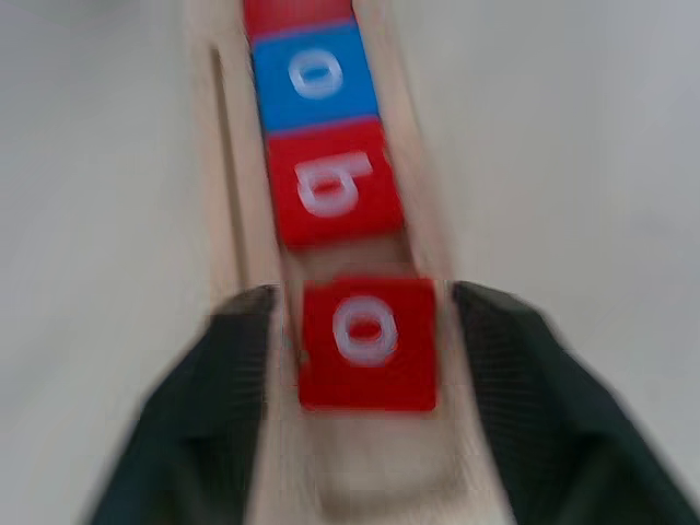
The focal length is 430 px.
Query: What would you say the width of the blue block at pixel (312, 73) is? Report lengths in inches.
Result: I'd say 1.2 in.
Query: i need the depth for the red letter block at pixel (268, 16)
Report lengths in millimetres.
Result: Somewhere near 127 mm.
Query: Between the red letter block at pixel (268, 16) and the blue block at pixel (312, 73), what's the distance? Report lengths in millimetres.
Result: approx 26 mm
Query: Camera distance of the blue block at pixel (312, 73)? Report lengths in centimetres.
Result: The blue block at pixel (312, 73) sits about 11.8 cm away.
